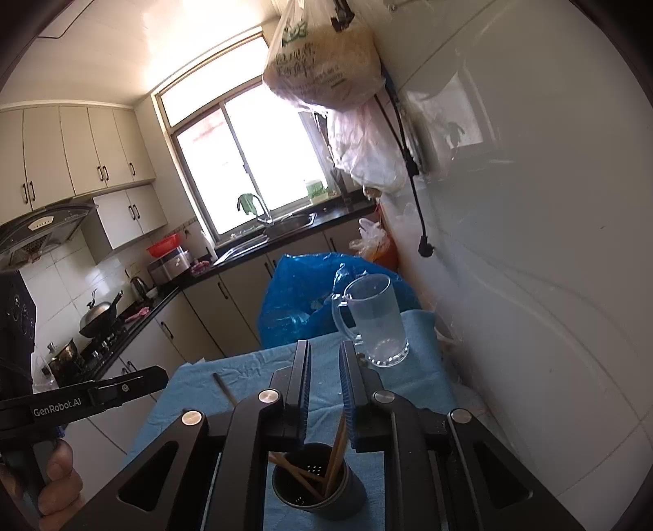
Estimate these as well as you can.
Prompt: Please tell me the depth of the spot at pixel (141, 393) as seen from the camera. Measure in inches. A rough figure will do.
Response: The spot at pixel (141, 393) sits 5 in from the camera.

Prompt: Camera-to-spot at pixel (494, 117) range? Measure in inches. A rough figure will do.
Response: The spot at pixel (494, 117) sits 6 in from the camera.

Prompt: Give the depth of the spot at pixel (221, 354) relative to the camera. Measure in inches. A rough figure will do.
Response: The spot at pixel (221, 354) appears at a camera distance of 72 in.

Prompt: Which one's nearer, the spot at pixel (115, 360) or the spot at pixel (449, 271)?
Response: When the spot at pixel (115, 360) and the spot at pixel (449, 271) are compared by distance to the camera, the closer is the spot at pixel (449, 271).

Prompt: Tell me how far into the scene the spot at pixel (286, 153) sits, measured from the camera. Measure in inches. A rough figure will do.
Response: Along the camera's viewing axis, the spot at pixel (286, 153) is 71 in out.

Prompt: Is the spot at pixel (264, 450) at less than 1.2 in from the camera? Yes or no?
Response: no

